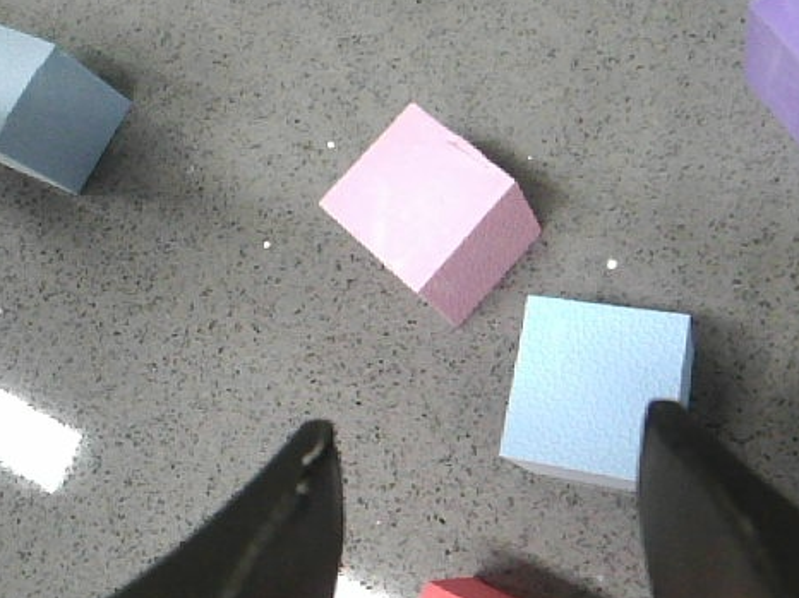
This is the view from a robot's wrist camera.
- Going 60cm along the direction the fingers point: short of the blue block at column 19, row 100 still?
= no
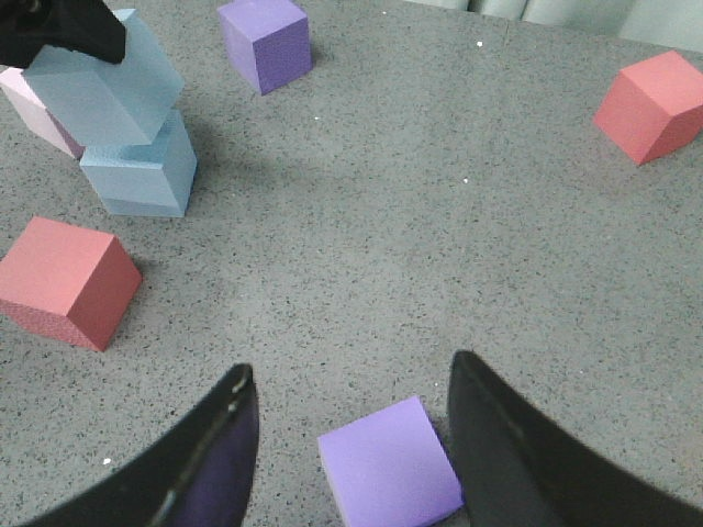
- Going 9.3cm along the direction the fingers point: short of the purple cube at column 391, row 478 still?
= yes
